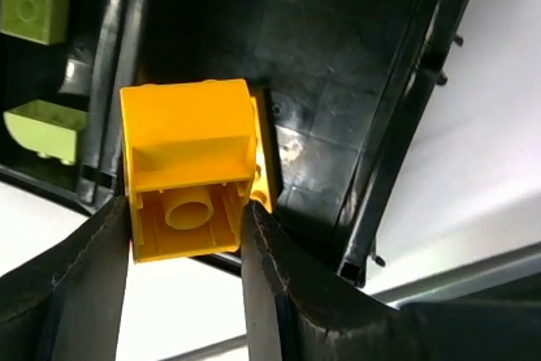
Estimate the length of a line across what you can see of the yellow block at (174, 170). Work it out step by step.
True size ≈ 3.2 cm
Edges: (125, 174), (255, 166)
Apparent size = √((255 - 125)² + (174 - 166)²) = 130 px
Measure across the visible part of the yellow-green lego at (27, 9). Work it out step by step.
True size ≈ 3.6 cm
Edges: (0, 5), (67, 17)
Apparent size = √((67 - 0)² + (17 - 5)²) = 68 px
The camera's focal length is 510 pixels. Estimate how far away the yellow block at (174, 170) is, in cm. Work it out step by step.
Depth = focal length · true size / apparent size = 510 · 3.2 / 130 = 12.6 cm
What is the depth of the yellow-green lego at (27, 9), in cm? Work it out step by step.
Depth = focal length · true size / apparent size = 510 · 3.6 / 68 = 27.0 cm
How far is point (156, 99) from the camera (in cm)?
12.2
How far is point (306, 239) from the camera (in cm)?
27.9
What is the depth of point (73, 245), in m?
0.106
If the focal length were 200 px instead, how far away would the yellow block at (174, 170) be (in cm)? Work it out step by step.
Depth = focal length · true size / apparent size = 200 · 3.2 / 130 = 4.9 cm
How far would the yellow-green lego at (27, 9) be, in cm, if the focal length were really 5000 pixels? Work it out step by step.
Depth = focal length · true size / apparent size = 5000 · 3.6 / 68 = 264.7 cm
